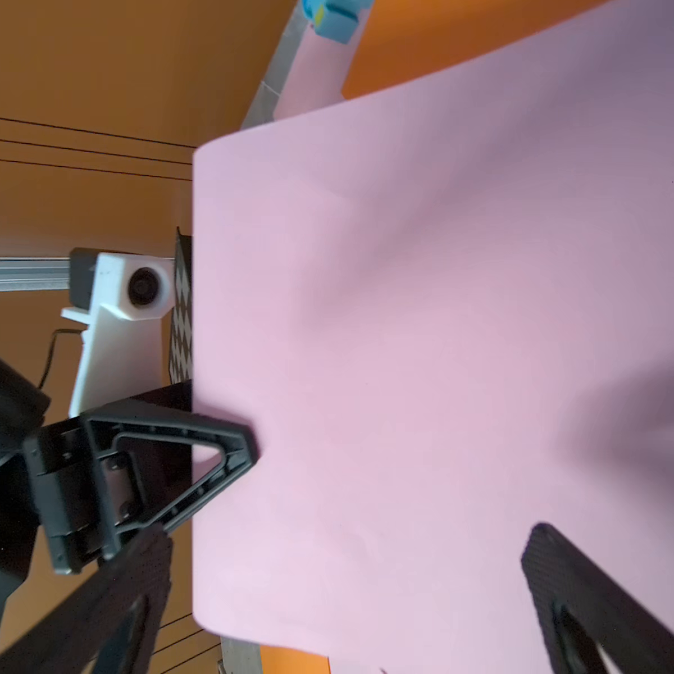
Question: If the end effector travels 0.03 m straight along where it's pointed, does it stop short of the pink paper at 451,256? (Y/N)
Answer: Y

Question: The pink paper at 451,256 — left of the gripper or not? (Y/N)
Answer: N

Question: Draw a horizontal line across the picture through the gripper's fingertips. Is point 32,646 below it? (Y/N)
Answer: Y

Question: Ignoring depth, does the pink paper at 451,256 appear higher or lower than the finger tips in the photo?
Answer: Higher

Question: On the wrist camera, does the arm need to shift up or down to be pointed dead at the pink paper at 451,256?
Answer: Up

